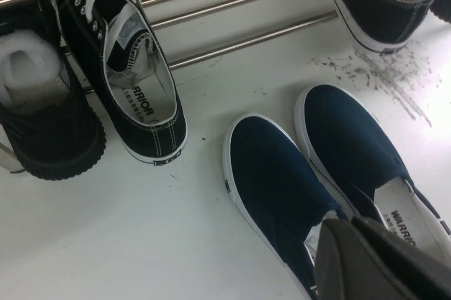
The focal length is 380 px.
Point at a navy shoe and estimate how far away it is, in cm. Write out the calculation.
Position in the image: (347, 146)
Endpoints: (352, 208), (406, 167)
Size in the image = √((406 - 352)² + (208 - 167)²) = 68 px
Real size ≈ 7.0 cm
Distance from the camera = focal length · real size / size in the image = 380 · 7.0 / 68 = 39.1 cm
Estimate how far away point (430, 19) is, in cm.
61.9
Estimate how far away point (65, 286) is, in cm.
42.4
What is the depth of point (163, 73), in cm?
36.8
